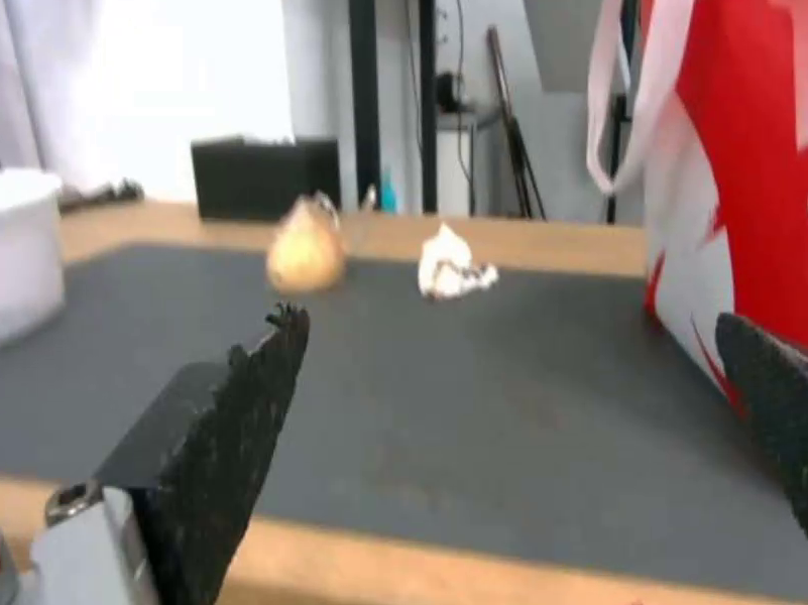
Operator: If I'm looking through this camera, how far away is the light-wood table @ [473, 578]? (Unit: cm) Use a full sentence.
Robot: The range from the camera to the light-wood table @ [473, 578] is 25.3cm.
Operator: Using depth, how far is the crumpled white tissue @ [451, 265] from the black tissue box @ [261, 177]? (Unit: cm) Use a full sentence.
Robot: The crumpled white tissue @ [451, 265] and the black tissue box @ [261, 177] are 40.5cm apart.
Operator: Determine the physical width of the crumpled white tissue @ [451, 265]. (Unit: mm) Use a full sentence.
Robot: To grasp the crumpled white tissue @ [451, 265], the gripper must open about 73mm.
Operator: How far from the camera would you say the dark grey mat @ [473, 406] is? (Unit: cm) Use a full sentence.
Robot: The camera sees the dark grey mat @ [473, 406] at a depth of 37.3cm.
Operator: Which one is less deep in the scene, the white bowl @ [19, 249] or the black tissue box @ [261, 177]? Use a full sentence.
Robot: Of the white bowl @ [19, 249] and the black tissue box @ [261, 177], nearest the camera position is the white bowl.
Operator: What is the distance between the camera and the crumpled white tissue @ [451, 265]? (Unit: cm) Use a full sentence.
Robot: Measured from the camera, the crumpled white tissue @ [451, 265] is 55.5cm away.
